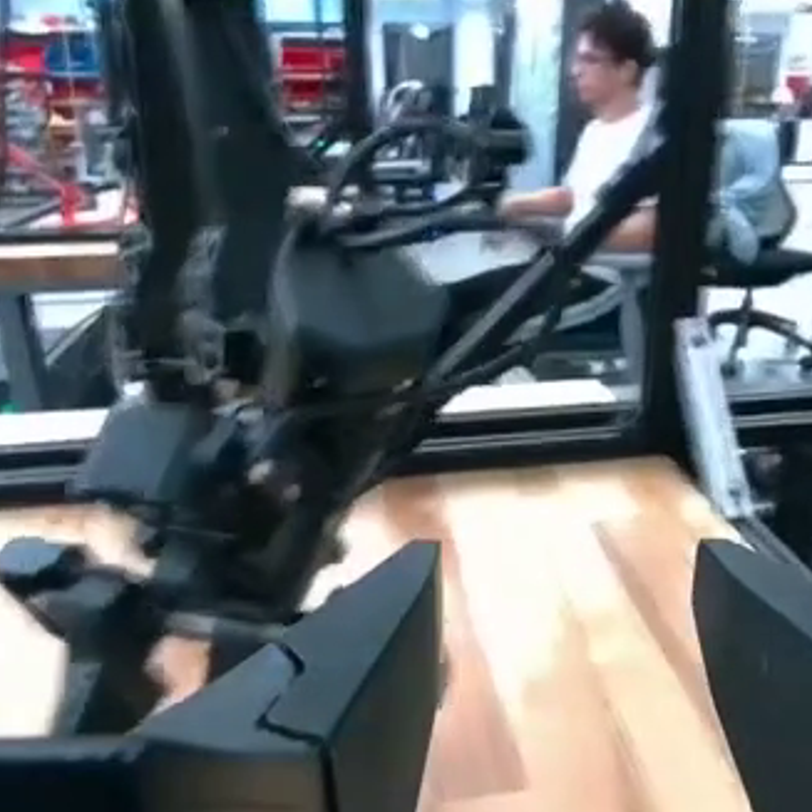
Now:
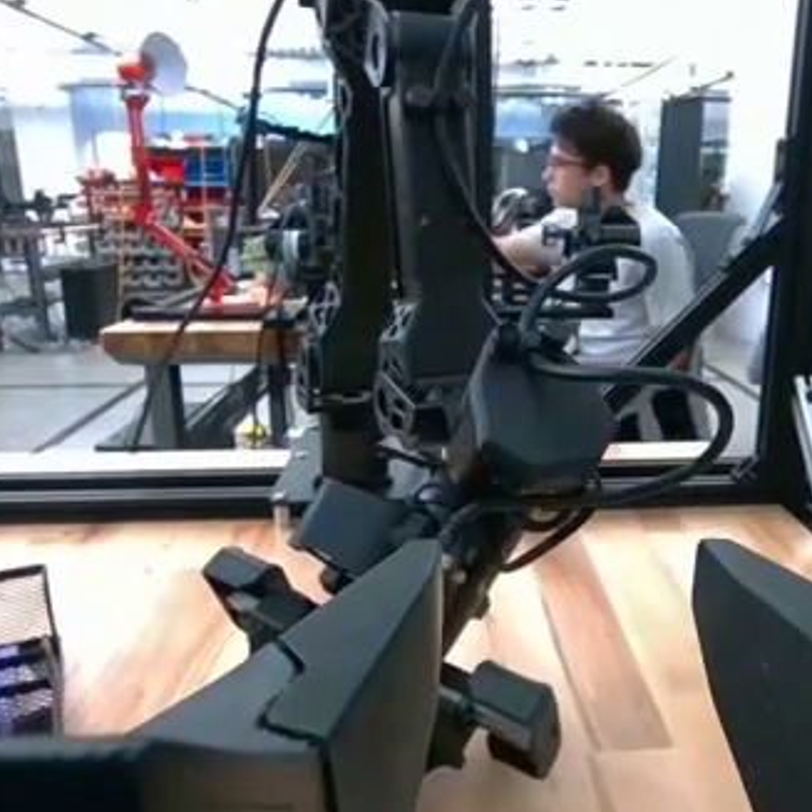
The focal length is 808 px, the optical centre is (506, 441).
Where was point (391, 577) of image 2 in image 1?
on the gripper
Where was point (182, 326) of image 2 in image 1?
[27, 250]
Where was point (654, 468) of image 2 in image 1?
[527, 416]
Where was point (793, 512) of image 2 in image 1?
[678, 464]
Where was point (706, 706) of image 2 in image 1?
[568, 724]
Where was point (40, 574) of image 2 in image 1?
out of view
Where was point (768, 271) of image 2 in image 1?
[655, 193]
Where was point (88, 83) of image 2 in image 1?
out of view
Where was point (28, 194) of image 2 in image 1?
out of view
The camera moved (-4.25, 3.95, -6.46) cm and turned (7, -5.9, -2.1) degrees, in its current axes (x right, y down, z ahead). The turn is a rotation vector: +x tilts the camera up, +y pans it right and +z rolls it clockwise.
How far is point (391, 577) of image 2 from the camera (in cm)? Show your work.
In image 1: it moves with the camera, so can't triangulate
Estimated depth ≈ 9.1 cm
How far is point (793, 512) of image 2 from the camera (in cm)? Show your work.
In image 1: (678, 464)
Lens distortion: small
Without the rotation = (678, 464) rotated by (-7, 5.9, 2.1) degrees = (767, 574)
Disparity in y = 574 − 512 = 62 px
Pixels from centre = 574 − 441 = 133 px
Depth = (focal length × move down − pixels from centre × move ahead) ÷ disparity = (808 × 3.95 − 133 × (-6.46)) ÷ 62 = (3191.6 − (-859.18)) ÷ 62 = 4050.78 ÷ 62 = 65.3 cm
